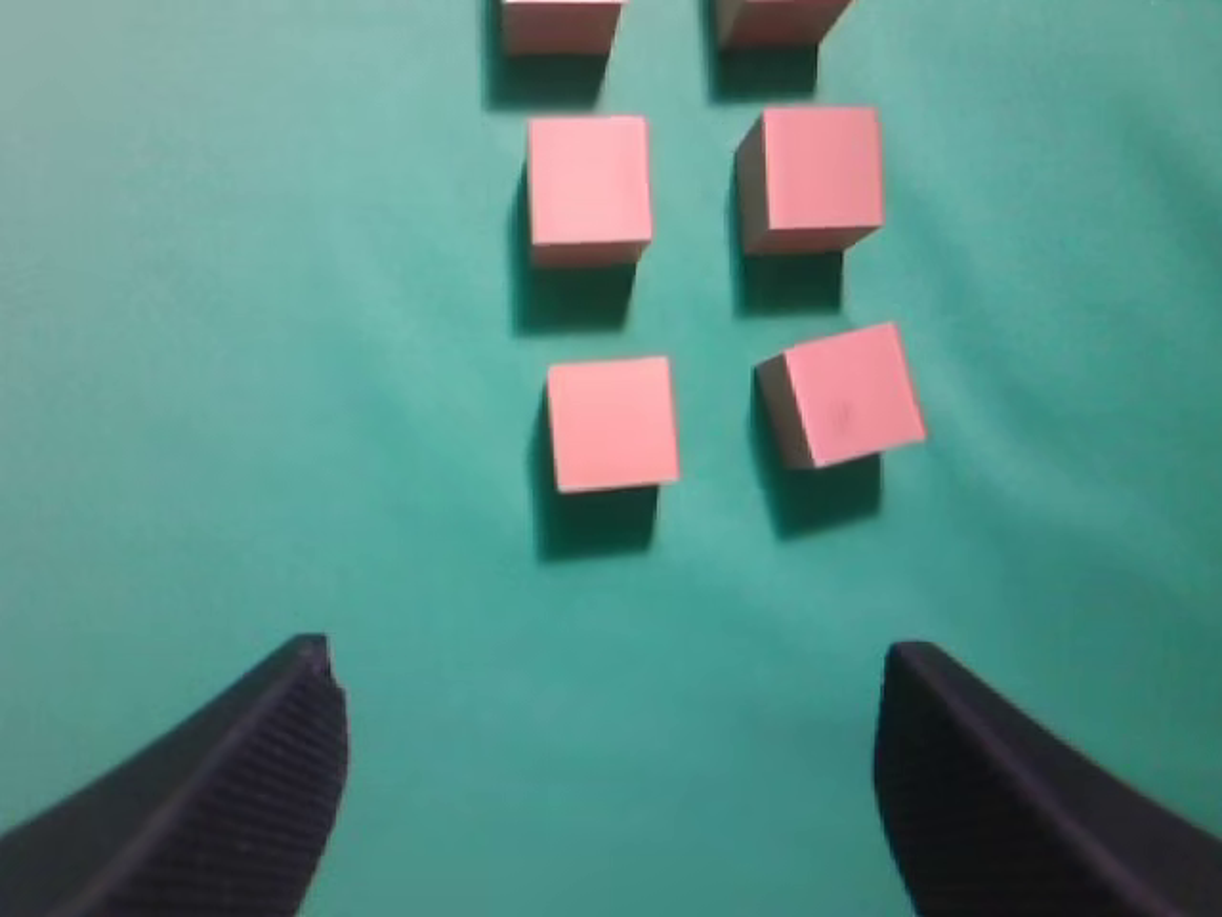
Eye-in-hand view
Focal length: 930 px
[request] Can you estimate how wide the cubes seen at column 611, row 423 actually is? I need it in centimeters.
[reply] Something like 3.1 centimeters.
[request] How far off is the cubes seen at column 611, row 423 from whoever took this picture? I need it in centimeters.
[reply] Looks like 22.9 centimeters.
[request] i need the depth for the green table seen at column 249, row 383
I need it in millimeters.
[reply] About 248 millimeters.
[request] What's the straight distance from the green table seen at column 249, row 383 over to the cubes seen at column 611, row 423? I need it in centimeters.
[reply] I'd say 9.8 centimeters.
